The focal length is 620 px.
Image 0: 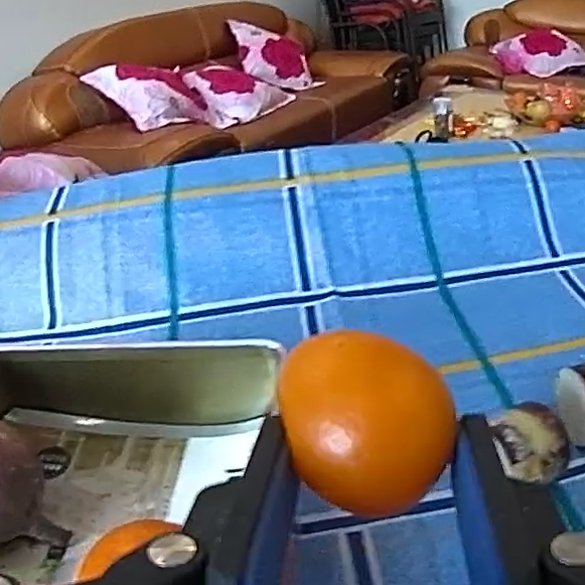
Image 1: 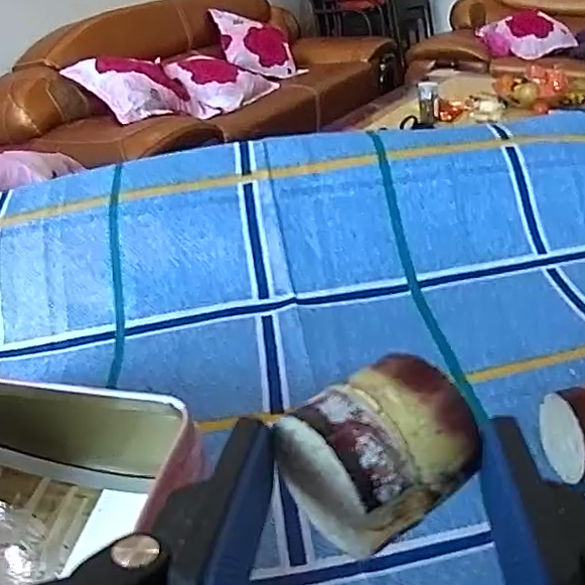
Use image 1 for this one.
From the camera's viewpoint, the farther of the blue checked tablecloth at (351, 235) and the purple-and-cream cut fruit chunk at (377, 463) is the blue checked tablecloth.
